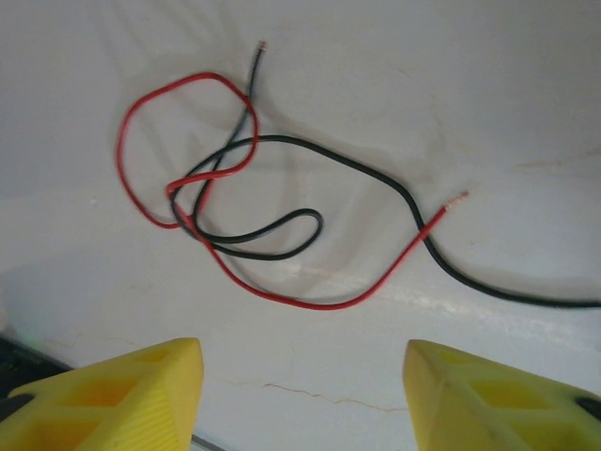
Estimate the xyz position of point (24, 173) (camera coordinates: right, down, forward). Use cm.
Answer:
(-22.0, -4.2, 29.4)

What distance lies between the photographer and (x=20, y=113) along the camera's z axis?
0.912 feet

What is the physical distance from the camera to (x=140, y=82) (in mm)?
220

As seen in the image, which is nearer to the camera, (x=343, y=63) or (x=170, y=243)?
(x=343, y=63)

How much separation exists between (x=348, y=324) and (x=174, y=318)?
0.130 meters

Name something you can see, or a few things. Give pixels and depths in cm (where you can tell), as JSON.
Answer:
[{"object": "thin red cable", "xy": [284, 300]}, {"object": "black cable", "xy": [359, 166]}, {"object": "bench", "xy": [470, 76], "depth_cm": 14.7}]

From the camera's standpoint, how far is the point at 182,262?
0.241 m

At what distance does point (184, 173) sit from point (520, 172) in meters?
0.175

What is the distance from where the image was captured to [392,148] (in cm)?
16.7

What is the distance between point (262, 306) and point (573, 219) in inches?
6.28

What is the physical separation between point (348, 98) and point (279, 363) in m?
0.158

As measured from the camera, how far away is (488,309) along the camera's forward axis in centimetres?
16.5

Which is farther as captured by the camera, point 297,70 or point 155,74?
point 155,74

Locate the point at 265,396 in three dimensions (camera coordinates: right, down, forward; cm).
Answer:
(-2.2, 11.1, 23.9)

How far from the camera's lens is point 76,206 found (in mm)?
276

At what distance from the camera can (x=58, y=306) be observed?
321mm

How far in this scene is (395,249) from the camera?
17.7 centimetres

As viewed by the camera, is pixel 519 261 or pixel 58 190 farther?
pixel 58 190
